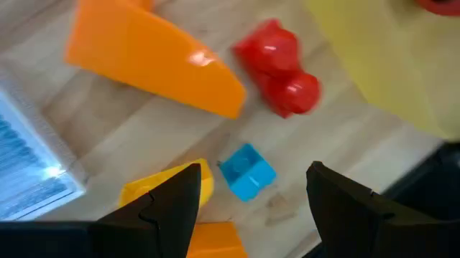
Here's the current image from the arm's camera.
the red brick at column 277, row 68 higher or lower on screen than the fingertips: higher
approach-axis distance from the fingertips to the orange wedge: 31 millimetres
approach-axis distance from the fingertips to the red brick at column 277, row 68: 45 millimetres
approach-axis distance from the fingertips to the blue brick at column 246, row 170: 48 millimetres
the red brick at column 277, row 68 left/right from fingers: 16 millimetres right
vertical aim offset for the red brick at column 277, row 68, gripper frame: 43 millimetres up
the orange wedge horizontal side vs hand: left
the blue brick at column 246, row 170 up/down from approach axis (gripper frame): 27 millimetres down
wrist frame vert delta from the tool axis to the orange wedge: 50 millimetres up
